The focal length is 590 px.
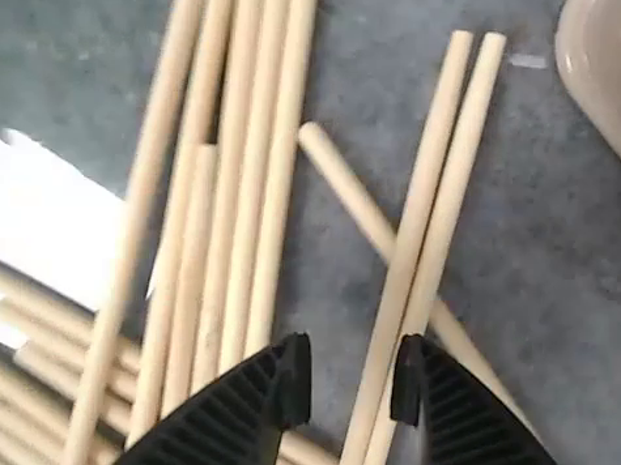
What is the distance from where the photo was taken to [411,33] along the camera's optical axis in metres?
0.139

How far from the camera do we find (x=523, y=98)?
0.139 m

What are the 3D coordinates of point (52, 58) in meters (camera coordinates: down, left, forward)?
(-0.040, 0.060, 0.145)

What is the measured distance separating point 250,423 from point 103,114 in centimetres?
8.5

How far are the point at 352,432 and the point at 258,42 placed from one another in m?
0.097

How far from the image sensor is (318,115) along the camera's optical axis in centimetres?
14.3

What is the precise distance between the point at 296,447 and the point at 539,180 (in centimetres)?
9.2

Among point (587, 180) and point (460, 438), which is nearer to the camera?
point (460, 438)

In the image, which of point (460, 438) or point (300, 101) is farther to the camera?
point (300, 101)

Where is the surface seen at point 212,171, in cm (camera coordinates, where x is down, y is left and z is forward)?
(-1.4, 2.3, 14.4)

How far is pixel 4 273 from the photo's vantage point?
15.3 centimetres

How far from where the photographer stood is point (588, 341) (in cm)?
14.6

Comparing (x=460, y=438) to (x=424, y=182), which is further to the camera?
(x=424, y=182)

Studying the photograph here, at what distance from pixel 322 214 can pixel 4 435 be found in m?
0.102

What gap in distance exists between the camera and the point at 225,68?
144 mm

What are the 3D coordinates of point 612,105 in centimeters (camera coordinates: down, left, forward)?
(-2.8, -6.7, 12.7)

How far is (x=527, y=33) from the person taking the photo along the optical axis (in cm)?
13.7

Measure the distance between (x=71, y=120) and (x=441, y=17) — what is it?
0.090 metres

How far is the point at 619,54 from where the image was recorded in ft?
0.364

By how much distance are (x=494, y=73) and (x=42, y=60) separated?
0.105 m

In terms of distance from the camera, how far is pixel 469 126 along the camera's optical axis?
136mm
